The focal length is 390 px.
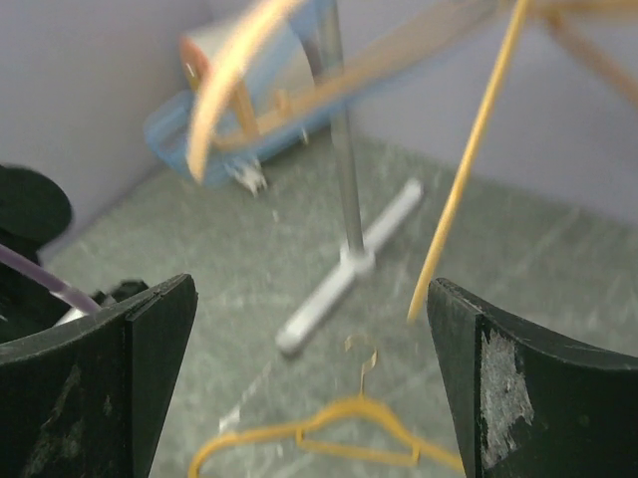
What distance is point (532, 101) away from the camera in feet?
1.94

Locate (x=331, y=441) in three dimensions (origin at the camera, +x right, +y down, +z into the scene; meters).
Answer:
(0.006, 0.261, 0.495)

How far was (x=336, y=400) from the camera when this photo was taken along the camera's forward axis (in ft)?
1.72

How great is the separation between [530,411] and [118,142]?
89.9cm

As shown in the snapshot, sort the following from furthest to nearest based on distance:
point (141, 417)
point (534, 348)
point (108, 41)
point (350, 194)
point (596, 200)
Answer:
point (108, 41) → point (596, 200) → point (350, 194) → point (141, 417) → point (534, 348)

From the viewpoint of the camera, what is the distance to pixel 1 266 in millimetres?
272

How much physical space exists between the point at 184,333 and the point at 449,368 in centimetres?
9.1

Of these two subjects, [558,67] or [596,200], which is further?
[596,200]

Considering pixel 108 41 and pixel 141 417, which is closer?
pixel 141 417

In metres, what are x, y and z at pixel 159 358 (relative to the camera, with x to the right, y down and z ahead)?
(-0.050, 0.037, 0.117)

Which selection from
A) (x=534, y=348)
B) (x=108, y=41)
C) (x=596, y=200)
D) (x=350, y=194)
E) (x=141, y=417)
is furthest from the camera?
(x=108, y=41)

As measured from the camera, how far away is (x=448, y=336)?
12.4 cm

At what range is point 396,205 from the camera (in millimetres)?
692

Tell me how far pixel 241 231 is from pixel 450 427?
468 millimetres

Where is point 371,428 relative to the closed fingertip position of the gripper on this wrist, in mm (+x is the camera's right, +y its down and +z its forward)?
(60, 229, 348)

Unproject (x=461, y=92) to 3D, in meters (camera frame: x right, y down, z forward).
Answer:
(0.222, -0.238, 0.645)

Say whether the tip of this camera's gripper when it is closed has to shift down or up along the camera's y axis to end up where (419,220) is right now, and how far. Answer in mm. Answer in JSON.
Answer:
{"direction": "up", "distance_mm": 44}

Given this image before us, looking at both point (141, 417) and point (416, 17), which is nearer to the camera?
point (141, 417)

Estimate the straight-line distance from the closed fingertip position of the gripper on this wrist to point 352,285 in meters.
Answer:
0.48

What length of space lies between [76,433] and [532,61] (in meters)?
0.65

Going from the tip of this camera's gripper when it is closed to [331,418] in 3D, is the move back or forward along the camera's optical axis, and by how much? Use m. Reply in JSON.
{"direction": "forward", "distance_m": 0.361}

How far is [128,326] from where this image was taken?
10.0 cm

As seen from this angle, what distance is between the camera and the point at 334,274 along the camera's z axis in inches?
24.51

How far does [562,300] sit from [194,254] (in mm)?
606

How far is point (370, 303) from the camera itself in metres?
0.61

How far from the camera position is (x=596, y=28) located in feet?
1.58

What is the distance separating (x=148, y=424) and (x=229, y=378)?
1.595 ft
